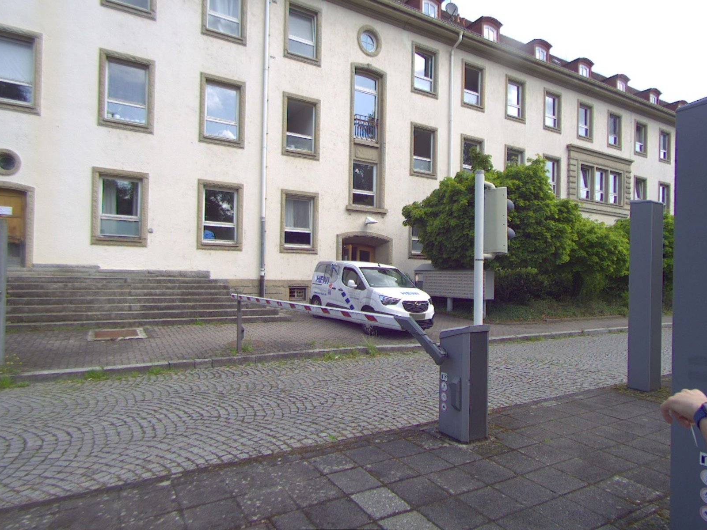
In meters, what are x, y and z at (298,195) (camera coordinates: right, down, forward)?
(-2.13, -2.54, 16.65)

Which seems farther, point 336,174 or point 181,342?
point 336,174

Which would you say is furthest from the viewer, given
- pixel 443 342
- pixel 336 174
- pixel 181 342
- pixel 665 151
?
pixel 336 174

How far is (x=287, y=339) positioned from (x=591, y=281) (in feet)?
54.9

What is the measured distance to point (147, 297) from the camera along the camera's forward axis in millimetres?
11287

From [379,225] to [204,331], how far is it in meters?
10.0

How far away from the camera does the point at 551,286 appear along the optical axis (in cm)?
1850

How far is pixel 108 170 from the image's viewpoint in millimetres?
13263

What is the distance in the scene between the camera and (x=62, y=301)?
10.2 metres

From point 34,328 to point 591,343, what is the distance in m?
12.5

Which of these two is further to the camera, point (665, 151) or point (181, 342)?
point (181, 342)

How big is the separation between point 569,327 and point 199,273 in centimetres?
1187

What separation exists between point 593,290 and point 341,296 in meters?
14.4

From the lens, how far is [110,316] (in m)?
10.3

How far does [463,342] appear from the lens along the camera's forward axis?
10.9 meters

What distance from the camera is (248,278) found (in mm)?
15370

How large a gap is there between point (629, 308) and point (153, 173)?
524 inches

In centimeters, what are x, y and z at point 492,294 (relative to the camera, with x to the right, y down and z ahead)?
(548, 112, 1720)

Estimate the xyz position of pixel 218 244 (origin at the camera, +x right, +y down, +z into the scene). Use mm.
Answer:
(-4642, -658, 14830)

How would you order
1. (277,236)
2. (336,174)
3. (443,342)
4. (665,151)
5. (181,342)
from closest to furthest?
(665,151) < (181,342) < (443,342) < (277,236) < (336,174)

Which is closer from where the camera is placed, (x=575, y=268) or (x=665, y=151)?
(x=665, y=151)

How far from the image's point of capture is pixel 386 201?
18.4m

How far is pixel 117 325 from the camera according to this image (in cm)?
1010
